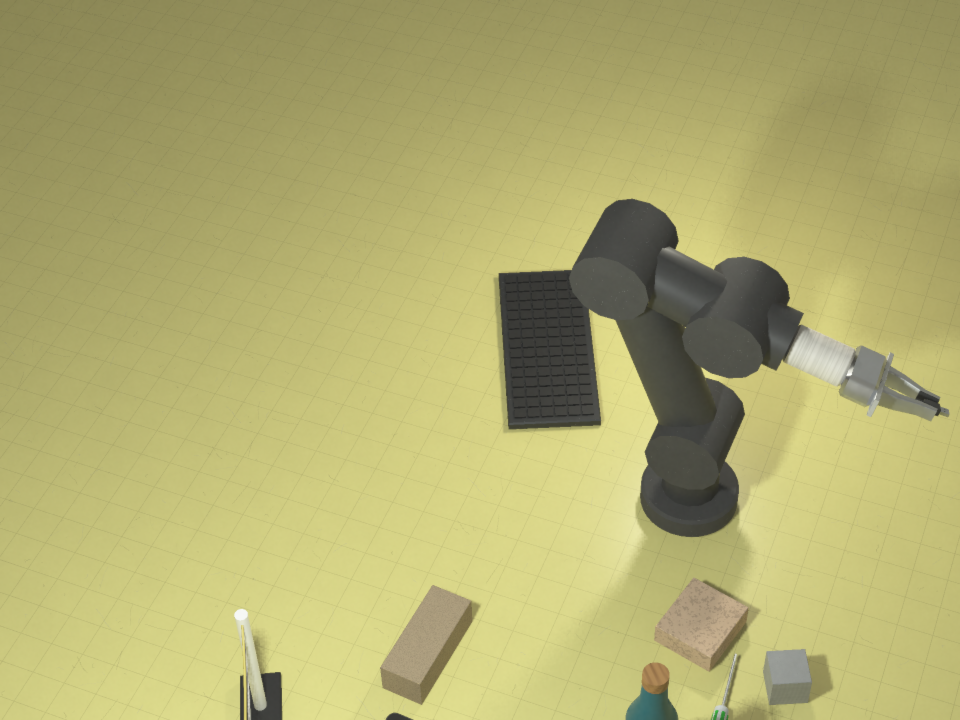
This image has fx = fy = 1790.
If I'm looking through this camera, how far away is the cube seen at (x=787, y=677), in m? Just the number. 2.18
If I'm looking through this camera, how far away is the keyboard seen at (x=547, y=352), in m? Just the number. 2.59
If I'm looking through this camera, how far away is the box seen at (x=426, y=644), in m? Just the number. 2.22
If I'm looking through this camera, how far away is the surface at (x=55, y=468), in m? Just the number. 2.49
If I'm looking through this camera, how far away is the surface at (x=658, y=21), in m? Just the number. 3.14
If I'm looking through this camera, how far away is the surface at (x=695, y=650), in m? Just the number. 2.23
